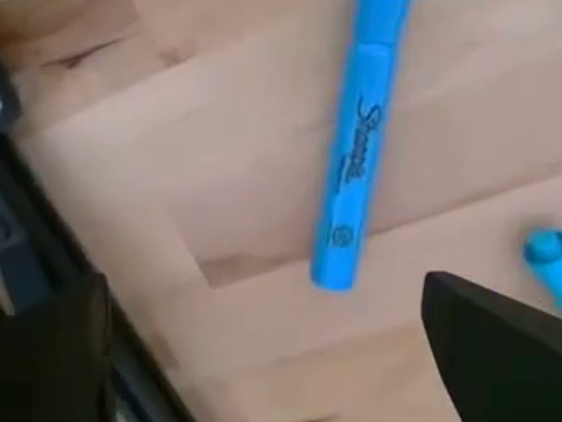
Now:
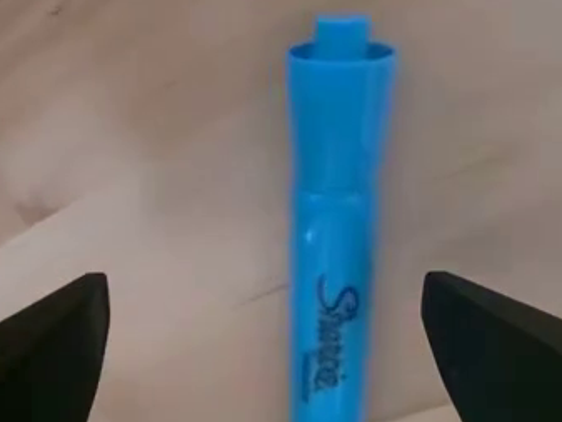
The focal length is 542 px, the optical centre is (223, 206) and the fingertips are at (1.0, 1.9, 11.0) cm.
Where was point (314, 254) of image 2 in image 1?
[357, 84]
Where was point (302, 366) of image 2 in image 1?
[339, 164]
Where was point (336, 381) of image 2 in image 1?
[360, 173]
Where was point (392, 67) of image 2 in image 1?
out of view
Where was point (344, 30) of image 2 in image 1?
out of view
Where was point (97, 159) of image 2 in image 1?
[222, 25]
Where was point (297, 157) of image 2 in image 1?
[351, 27]
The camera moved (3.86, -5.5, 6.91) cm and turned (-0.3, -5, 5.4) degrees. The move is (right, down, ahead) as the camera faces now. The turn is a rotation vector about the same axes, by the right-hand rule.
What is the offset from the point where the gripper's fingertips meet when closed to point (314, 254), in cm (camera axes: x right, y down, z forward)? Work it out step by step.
Match in image 1: (357, 84)
Lens distortion: small
Without the rotation = (357, 84) rotated by (0.3, 5, -5.4) degrees = (396, 63)
Parallax in y = 63 - 254 = -191 px
Pixels from centre = 63 - 206 = -143 px
Depth = (focal length * move down - pixels from centre * move ahead) / parallax = (542 * (-5.5) - (-143) * 6.91) / (-191) = (-2981 - (-988.13)) / (-191) = -1992.87 / (-191) = 10.4 cm
Right of the camera = (x - centre x) * depth / focal length = (314 - 223) * 10.4 / 542 = 1.7 cm
Down from the camera = (y - centre y) * depth / focal length = (254 - 206) * 10.4 / 542 = 0.9 cm
From the fingertips = (right, down, depth) - fingertips = (1.7, 0.9, 10.4) - (1.0, 1.9, 11.0) = (0.7, -1.0, -0.6) cm
Between the fingers? maybe
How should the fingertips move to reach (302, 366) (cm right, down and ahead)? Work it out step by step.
Match in image 1: (339, 164)
Lens distortion: small
Without the rotation = (339, 164) rotated by (0.3, 5, -5.4) degrees = (385, 147)
Parallax in y = 147 - 366 = -219 px
Pixels from centre = 147 - 206 = -59 px
Depth = (focal length * move down - pixels from centre * move ahead) / parallax = (542 * (-5.5) - (-59) * 6.91) / (-219) = (-2981 - (-407.69)) / (-219) = -2573.31 / (-219) = 11.8 cm
Right of the camera = (x - centre x) * depth / focal length = (302 - 223) * 11.8 / 542 = 1.7 cm
Down from the camera = (y - centre y) * depth / focal length = (366 - 206) * 11.8 / 542 = 3.5 cm
From the fingertips = (right, down, depth) - fingertips = (1.7, 3.5, 11.8) - (1.0, 1.9, 11.0) = (0.7, 1.6, 0.8) cm
Between the fingers? maybe
